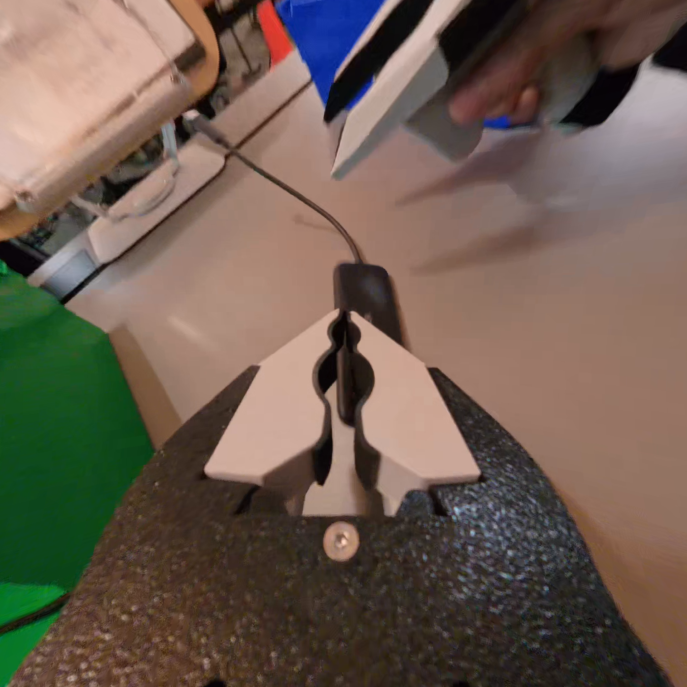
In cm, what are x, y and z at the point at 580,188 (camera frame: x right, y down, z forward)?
(16.3, -10.7, 19.9)

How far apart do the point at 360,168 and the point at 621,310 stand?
252 mm

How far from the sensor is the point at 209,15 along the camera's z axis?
128.8 cm

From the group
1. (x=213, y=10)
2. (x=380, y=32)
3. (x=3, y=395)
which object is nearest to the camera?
(x=3, y=395)

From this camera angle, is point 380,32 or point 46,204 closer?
point 380,32

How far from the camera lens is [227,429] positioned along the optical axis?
7.5 cm

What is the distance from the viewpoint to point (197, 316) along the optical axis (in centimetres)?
27.2

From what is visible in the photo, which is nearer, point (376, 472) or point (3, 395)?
point (376, 472)

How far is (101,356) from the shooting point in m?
0.26

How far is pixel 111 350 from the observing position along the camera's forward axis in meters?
0.28

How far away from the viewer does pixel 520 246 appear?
19.4 cm

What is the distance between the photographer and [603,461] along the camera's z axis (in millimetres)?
129

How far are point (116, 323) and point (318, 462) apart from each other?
344mm

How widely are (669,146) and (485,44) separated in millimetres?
172

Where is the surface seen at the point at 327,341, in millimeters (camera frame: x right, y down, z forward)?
(-6, -1, 109)

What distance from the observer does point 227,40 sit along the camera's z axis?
12.135ft

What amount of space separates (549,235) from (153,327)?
0.34 m

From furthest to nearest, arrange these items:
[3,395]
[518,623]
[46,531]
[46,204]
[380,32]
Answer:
[46,204], [380,32], [3,395], [46,531], [518,623]

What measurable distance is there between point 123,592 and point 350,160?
16.8 cm

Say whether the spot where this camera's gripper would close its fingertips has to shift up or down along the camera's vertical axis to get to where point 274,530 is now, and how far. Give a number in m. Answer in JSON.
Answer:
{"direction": "down", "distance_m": 0.048}

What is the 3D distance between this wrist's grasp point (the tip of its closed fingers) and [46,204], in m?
0.36

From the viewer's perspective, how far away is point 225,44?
3649mm

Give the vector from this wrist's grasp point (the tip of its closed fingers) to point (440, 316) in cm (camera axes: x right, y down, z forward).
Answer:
(6.4, -0.3, 3.7)

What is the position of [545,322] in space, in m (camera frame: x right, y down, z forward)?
(0.116, -0.012, 0.165)

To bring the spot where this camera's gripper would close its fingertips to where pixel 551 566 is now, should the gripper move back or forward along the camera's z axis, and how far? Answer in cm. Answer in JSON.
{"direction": "back", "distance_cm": 10.2}

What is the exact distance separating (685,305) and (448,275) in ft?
0.39
